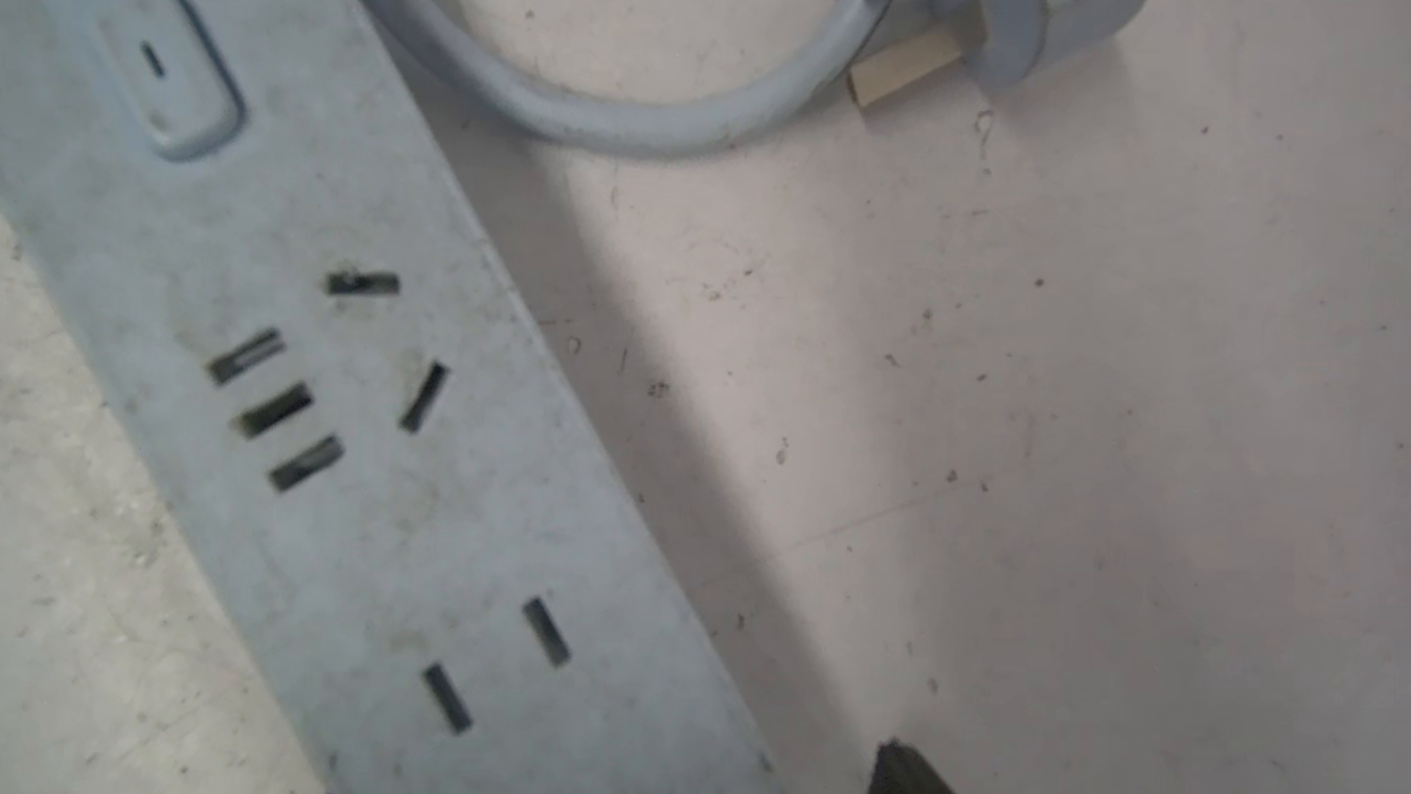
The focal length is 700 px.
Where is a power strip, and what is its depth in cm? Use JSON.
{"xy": [152, 52], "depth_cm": 7.4}
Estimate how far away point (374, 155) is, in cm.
7.6
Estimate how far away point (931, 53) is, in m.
0.111
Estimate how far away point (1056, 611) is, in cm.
11.8
